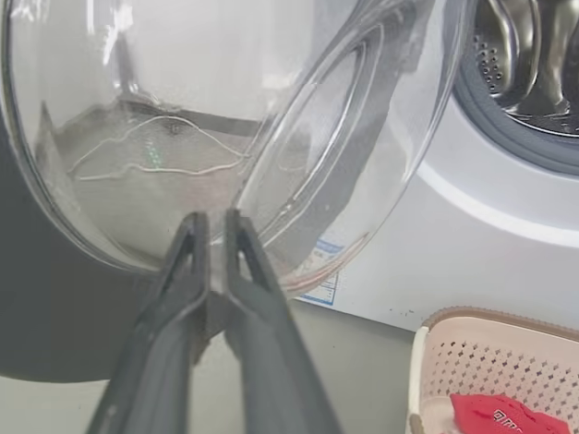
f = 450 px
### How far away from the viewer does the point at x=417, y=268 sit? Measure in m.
0.64 meters or so.

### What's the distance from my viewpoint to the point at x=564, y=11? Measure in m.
I'd say 0.77 meters.

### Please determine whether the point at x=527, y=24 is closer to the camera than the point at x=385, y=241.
no

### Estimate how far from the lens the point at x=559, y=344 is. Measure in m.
The depth is 0.58 meters.

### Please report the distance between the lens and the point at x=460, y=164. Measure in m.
0.56 meters from the camera.

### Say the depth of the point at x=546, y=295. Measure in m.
I'd say 0.61 meters.

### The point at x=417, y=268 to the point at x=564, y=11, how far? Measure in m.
Estimated: 0.50 meters.

